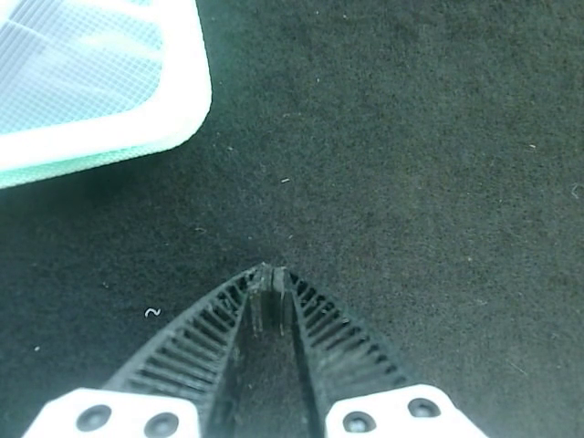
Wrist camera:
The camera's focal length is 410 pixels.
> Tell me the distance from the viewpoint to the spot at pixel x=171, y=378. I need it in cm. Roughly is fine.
About 9 centimeters.
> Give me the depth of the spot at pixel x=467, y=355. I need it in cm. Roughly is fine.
About 17 centimeters.
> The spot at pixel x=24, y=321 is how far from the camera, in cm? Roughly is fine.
About 16 centimeters.
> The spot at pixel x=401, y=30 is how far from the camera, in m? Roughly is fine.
About 0.19 meters.
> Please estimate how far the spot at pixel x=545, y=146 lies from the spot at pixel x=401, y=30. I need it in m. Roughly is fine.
About 0.08 meters.
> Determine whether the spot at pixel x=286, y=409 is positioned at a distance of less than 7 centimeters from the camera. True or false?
False.
